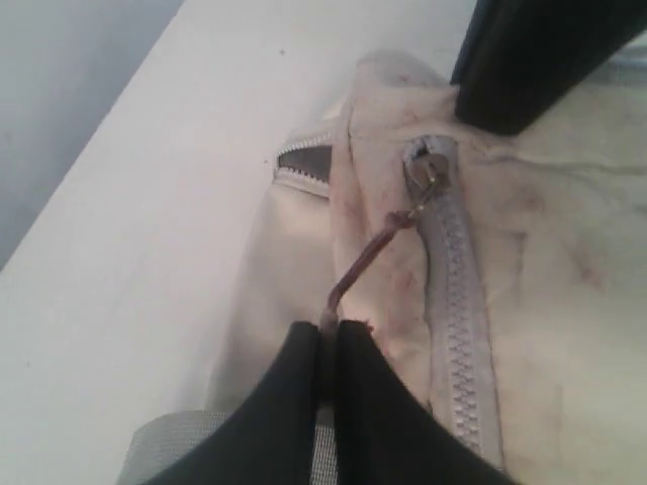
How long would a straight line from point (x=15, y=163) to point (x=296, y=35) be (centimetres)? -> 23.5 centimetres
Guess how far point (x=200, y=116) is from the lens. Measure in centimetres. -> 37.9 centimetres
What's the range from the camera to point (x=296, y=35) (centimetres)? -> 40.8 centimetres
